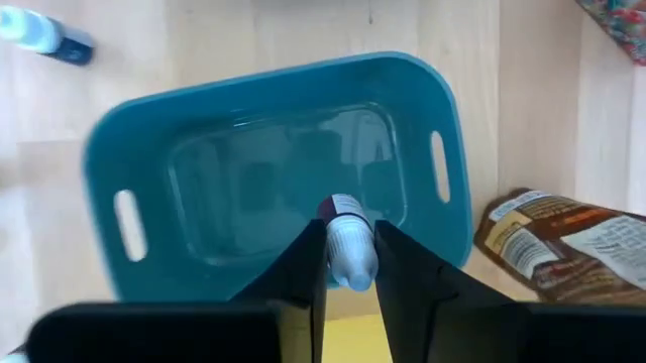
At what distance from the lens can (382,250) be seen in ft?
0.292

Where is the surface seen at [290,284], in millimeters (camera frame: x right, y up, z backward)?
(-6, -21, -64)

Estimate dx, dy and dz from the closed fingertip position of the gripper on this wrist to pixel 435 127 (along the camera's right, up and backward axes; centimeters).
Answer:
(4.2, 4.2, -4.0)

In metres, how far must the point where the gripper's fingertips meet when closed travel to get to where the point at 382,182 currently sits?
0.089

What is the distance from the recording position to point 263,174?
0.192 metres

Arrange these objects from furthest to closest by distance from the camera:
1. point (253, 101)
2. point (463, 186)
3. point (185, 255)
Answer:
point (185, 255) → point (253, 101) → point (463, 186)

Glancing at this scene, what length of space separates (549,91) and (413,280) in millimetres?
183

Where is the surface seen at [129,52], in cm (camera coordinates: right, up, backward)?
(-10.9, 7.2, -18.5)

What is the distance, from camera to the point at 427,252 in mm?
80

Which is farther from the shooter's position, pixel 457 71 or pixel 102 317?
pixel 457 71

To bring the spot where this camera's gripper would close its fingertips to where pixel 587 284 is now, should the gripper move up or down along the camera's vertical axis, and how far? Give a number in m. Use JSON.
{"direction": "down", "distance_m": 0.020}

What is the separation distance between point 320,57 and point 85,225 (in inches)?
6.77

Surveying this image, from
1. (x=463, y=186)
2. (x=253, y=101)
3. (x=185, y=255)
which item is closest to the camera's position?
(x=463, y=186)

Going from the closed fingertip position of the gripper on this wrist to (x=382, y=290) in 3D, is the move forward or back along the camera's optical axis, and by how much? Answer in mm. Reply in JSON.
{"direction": "back", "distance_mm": 18}

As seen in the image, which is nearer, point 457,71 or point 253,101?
point 253,101

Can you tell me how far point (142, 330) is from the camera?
0.034 meters

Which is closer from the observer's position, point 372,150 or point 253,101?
point 253,101

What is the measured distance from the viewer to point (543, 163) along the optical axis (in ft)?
0.641

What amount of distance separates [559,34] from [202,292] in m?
0.246

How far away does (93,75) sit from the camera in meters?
0.186

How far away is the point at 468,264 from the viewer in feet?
0.662

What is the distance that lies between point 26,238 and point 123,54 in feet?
0.412

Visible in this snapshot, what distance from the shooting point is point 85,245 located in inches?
7.76

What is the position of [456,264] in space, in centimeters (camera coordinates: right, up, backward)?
(5.8, -3.6, -14.0)

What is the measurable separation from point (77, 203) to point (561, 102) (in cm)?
29.4

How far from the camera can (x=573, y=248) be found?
0.455ft

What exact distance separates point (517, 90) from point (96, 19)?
0.244 meters
